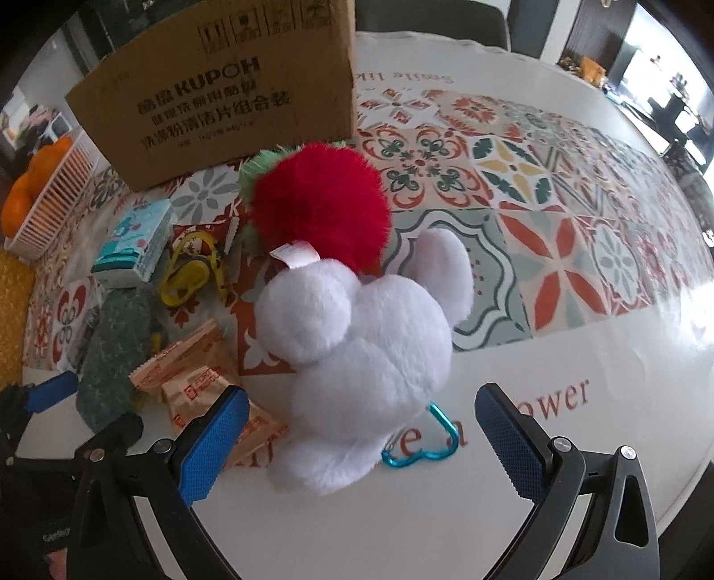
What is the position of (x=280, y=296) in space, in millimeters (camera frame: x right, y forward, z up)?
(-30, 99, 4)

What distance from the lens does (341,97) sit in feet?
0.519

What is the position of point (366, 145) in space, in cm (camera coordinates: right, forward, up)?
(0.4, 20.6, 13.8)

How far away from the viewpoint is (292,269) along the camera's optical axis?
103 millimetres

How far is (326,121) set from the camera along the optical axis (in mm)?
179

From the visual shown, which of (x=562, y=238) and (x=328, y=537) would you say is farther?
(x=562, y=238)

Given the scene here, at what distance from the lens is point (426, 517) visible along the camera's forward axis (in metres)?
0.123

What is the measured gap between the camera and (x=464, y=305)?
0.131 metres

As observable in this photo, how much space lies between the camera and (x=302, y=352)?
0.100m

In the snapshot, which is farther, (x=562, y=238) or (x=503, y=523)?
(x=562, y=238)

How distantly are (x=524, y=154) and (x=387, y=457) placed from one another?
28.8 cm

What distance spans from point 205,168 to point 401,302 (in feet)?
0.745

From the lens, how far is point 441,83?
0.826 ft

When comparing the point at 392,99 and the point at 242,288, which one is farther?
the point at 392,99

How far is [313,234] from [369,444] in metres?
0.095

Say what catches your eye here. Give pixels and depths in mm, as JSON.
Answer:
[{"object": "teal heart carabiner", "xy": [429, 442], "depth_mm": 137}, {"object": "white plush toy", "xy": [362, 366], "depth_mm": 97}]

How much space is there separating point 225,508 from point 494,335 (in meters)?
0.203

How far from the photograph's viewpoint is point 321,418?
105 millimetres
